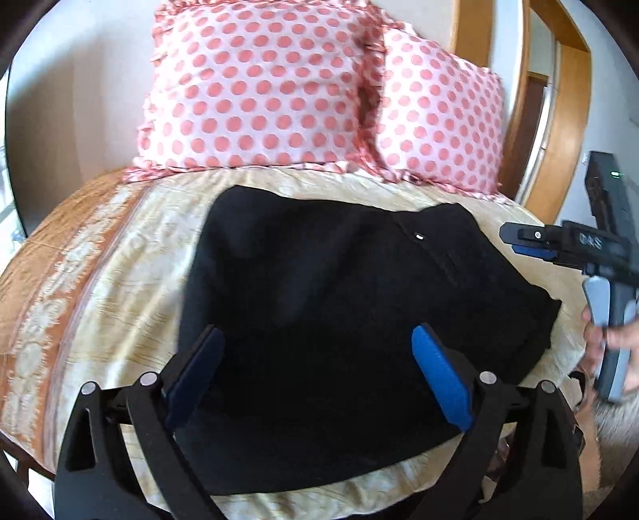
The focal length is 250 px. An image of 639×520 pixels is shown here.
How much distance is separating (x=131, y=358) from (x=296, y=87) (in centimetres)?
45.8

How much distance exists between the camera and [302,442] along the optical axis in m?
0.095

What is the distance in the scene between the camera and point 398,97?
42.2 cm

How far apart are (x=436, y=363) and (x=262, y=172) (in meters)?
0.392

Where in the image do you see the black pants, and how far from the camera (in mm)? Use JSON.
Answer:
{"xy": [340, 320], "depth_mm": 151}

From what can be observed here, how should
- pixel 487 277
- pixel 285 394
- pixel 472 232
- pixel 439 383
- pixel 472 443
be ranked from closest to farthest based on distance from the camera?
pixel 472 443 < pixel 439 383 < pixel 285 394 < pixel 487 277 < pixel 472 232

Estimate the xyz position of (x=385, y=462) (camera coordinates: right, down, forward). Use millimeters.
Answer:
(34, 102, 91)

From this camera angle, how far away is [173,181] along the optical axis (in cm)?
34.0

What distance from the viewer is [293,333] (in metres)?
0.142

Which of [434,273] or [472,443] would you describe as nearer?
[472,443]

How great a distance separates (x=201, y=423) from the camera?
0.303ft

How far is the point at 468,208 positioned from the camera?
42.2cm

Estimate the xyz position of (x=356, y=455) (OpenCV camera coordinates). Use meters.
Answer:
(0.018, 0.096, 0.092)

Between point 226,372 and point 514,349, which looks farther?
point 514,349

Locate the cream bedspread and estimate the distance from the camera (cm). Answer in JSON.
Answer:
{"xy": [132, 280], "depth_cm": 16.4}

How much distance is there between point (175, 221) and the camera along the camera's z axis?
9.69 inches

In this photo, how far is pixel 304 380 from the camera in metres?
0.121

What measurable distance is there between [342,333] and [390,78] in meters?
0.541

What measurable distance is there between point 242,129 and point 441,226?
35.3 centimetres
